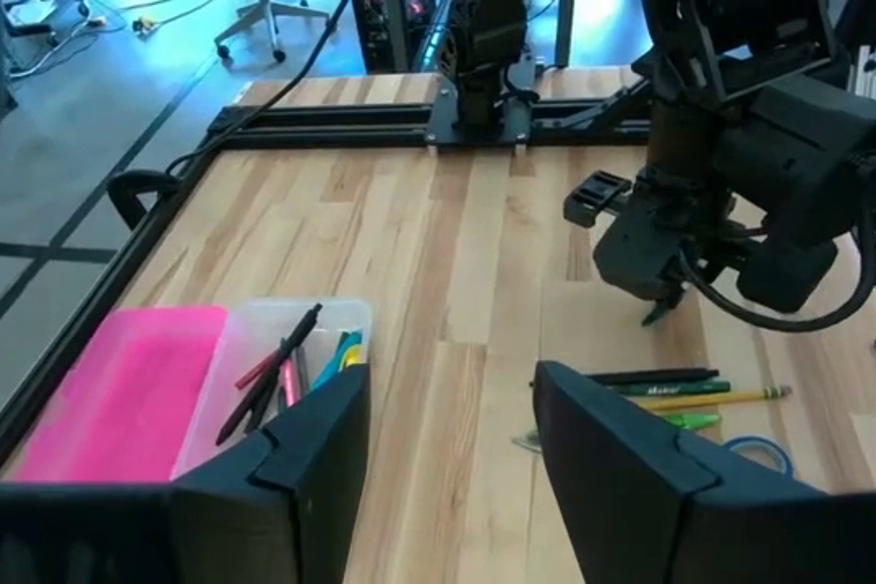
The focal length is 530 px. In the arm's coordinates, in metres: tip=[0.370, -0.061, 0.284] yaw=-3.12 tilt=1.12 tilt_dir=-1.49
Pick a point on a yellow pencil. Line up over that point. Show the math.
Yellow pencil: at (777, 391)
Going straight down, the gripper lands: below the picture
Offset right in the picture ≈ 0.242 m
Offset up in the picture ≈ 0.164 m
Picture right, in the arm's axes = (cos(yaw), sin(yaw)) = (cos(-3.12), sin(-3.12)) = (-1.000, -0.022)
Picture up, in the arm's axes = (-sin(yaw), cos(yaw)) = (0.022, -1.000)
Move = offset right · picture right + offset up · picture up = 0.242 · (-1.000, -0.022) + 0.164 · (0.022, -1.000) = (-0.238, -0.169) m
New position = tip + move = (0.370, -0.061) + (-0.238, -0.169) = (0.132, -0.230) m
Distance to move = √((-0.238)² + (-0.169)²) = 0.292 m
Lined up to begin with (within 0.02 m)? 0.292 ≥ 0.02, so no
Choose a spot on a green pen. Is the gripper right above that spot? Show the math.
Green pen: at (648, 390)
Going straight down, the gripper lands: below the picture
Offset right in the picture ≈ 0.148 m
Offset up in the picture ≈ 0.173 m
Picture right, in the arm's axes = (cos(yaw), sin(yaw)) = (cos(-3.12), sin(-3.12)) = (-1.000, -0.022)
Picture up, in the arm's axes = (-sin(yaw), cos(yaw)) = (0.022, -1.000)
Move = offset right · picture right + offset up · picture up = 0.148 · (-1.000, -0.022) + 0.173 · (0.022, -1.000) = (-0.144, -0.176) m
New position = tip + move = (0.370, -0.061) + (-0.144, -0.176) = (0.226, -0.237) m
Distance to move = √((-0.144)² + (-0.176)²) = 0.227 m
Lined up (within 0.02 m)? 0.227 ≥ 0.02, so no
